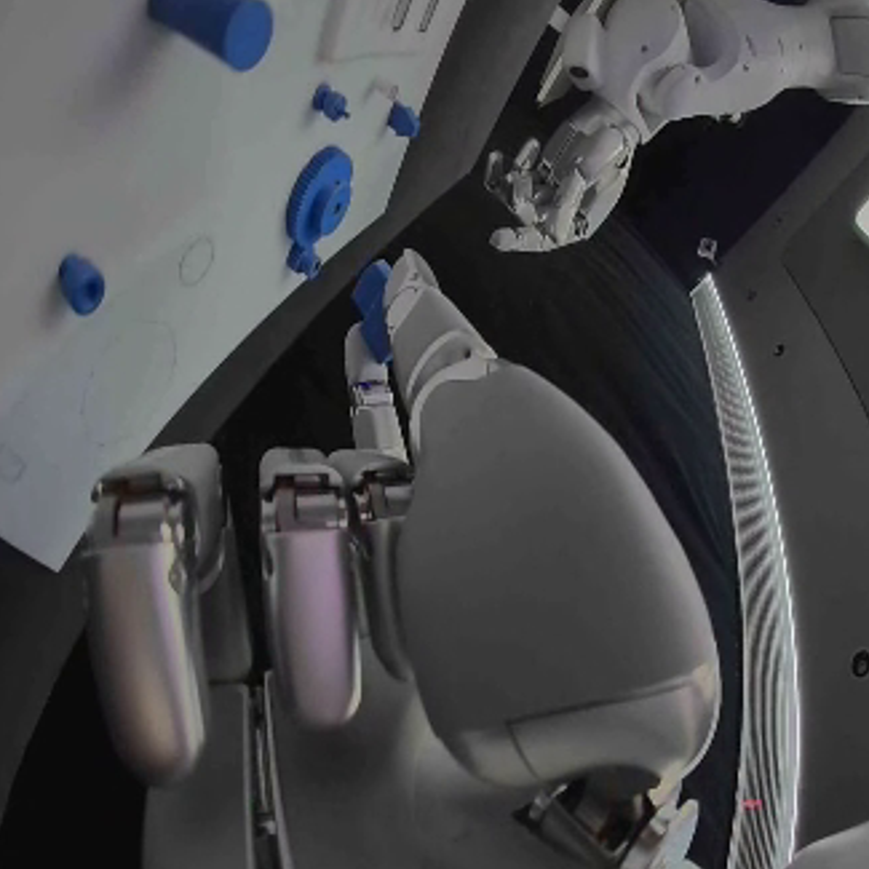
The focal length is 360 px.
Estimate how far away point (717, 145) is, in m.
2.103
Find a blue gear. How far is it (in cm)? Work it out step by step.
Location: (322, 193)
Edge pixels: (289, 262), (341, 154)
Apparent size = √((341 − 289)² + (262 − 154)²) = 120 px
True size ≈ 7.4 cm
Distance = focal length × true size ÷ apparent size = 360 × 7.4 ÷ 120 = 22.2 cm
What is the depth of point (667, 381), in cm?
161.7
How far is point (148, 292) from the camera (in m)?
0.130
